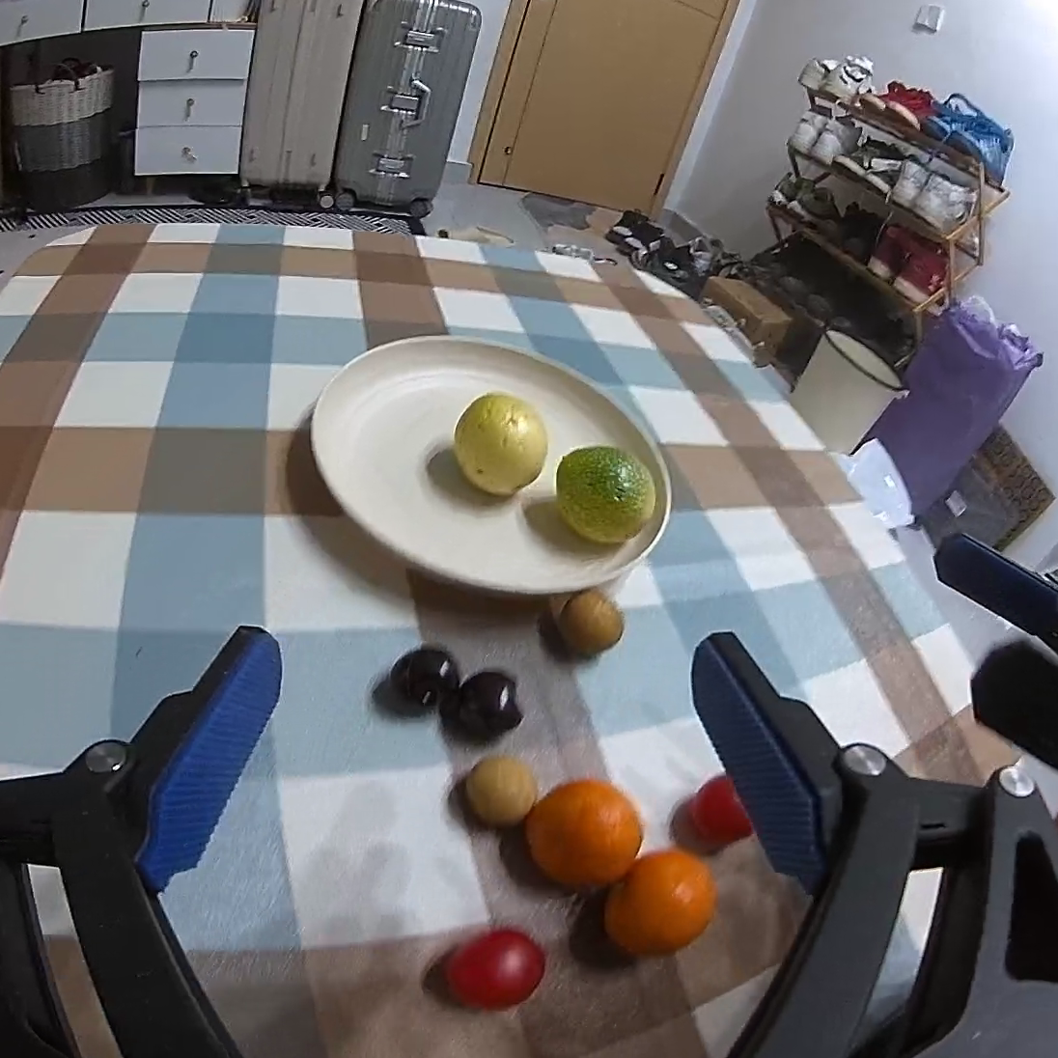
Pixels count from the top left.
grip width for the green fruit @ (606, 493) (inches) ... 1.9
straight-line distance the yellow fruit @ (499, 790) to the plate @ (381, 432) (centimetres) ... 20.5
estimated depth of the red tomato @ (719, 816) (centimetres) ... 19.2
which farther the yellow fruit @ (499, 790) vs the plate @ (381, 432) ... plate
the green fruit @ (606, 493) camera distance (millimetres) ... 284
